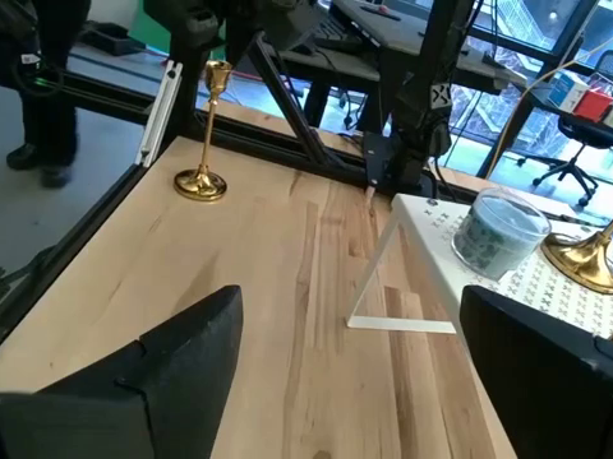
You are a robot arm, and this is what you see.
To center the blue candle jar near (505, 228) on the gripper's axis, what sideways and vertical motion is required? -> Right 4.2 inches, down 1.4 inches.
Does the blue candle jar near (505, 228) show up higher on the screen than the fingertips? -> Yes.
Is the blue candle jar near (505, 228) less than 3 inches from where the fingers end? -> No.
